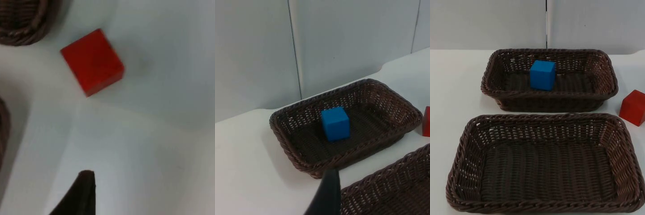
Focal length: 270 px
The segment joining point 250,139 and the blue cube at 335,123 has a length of 21 centimetres.
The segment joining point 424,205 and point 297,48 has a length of 45 centimetres.
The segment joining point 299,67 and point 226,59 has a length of 19 centimetres.
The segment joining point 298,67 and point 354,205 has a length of 39 centimetres.
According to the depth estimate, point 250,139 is 64 centimetres from the camera.
